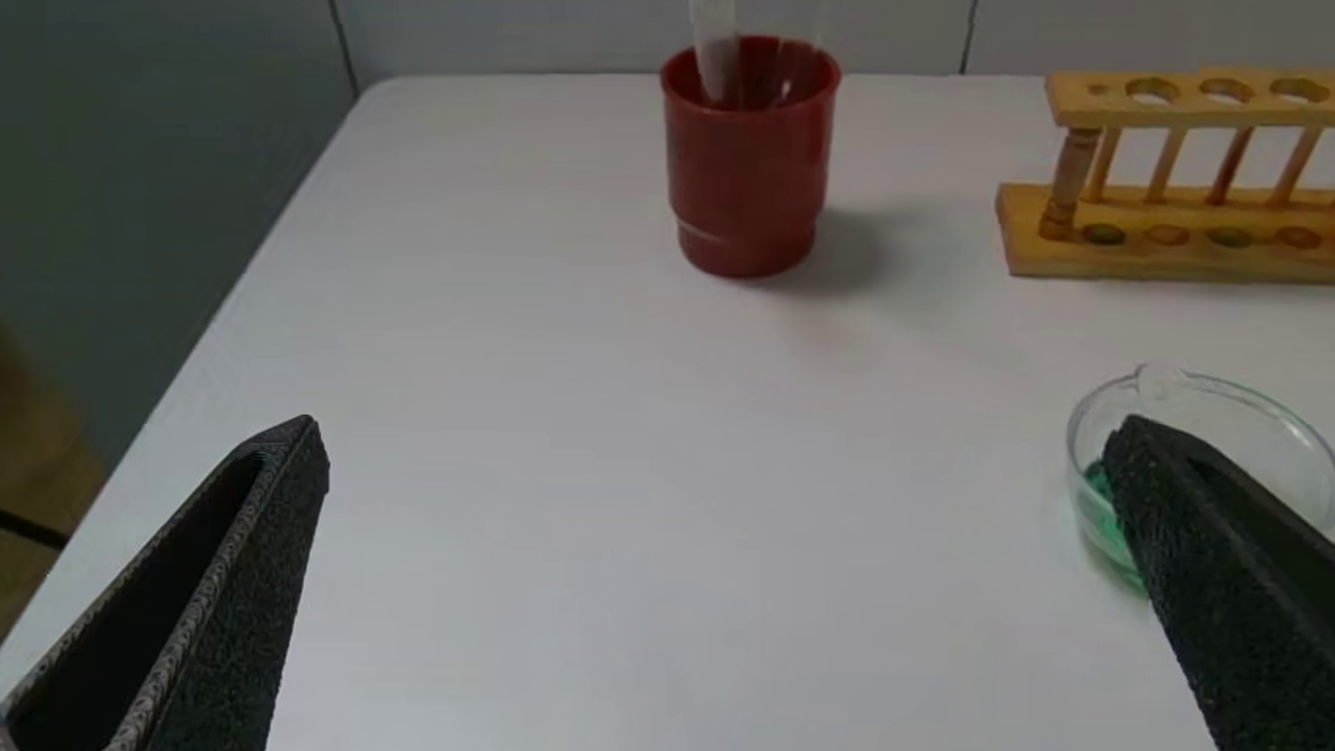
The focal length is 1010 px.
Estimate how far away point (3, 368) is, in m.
1.779
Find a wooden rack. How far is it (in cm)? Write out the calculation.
Location: (1090, 230)
Opposite edges: (1322, 281), (1324, 72)
Size in the image = √((1324 − 1322)² + (281 − 72)²) = 209 px
True size ≈ 9.4 cm
Distance from the camera = focal length × true size ÷ size in the image = 1010 × 9.4 ÷ 209 = 45.4 cm
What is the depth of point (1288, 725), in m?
0.089
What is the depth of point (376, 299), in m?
0.503
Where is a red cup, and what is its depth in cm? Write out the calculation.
Location: (748, 155)
Opposite edges: (750, 36), (750, 276)
Size in the image = 276 − 36 = 240 px
True size ≈ 11.5 cm
Distance from the camera = focal length × true size ÷ size in the image = 1010 × 11.5 ÷ 240 = 48.4 cm
